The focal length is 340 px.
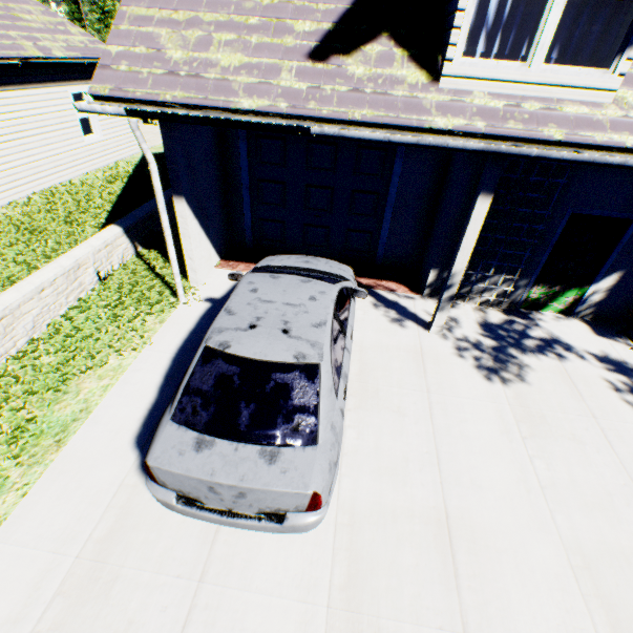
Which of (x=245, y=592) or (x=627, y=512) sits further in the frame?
(x=627, y=512)

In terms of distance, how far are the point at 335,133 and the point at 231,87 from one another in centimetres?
156

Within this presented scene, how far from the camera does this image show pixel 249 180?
773 cm

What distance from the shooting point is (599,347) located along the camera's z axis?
6423mm

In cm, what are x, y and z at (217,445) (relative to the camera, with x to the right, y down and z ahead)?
(-91, 119, 311)

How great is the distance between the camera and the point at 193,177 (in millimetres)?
6292

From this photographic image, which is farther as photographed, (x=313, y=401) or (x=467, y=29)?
(x=467, y=29)

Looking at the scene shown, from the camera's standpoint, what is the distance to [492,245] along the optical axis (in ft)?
21.4

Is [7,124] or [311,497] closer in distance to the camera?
[311,497]

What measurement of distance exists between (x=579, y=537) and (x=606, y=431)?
190cm

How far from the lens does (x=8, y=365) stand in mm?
5158

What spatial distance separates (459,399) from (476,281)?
9.65 ft

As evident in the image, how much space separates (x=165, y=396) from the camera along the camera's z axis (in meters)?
4.91

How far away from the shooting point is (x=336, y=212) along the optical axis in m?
7.89

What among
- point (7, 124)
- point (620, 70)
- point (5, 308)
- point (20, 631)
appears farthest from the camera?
point (7, 124)

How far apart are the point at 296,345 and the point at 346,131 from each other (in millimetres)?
2752

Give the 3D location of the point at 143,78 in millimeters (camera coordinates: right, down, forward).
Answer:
(-2339, -3220, 4546)

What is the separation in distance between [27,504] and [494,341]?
7242 mm

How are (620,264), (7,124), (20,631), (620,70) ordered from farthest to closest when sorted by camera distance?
(7,124) > (620,264) > (620,70) > (20,631)

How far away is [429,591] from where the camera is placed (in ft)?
10.8

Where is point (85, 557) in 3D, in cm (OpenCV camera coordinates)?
(-228, 238, 333)

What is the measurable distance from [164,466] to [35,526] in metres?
1.89

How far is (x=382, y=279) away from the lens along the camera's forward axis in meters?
7.90
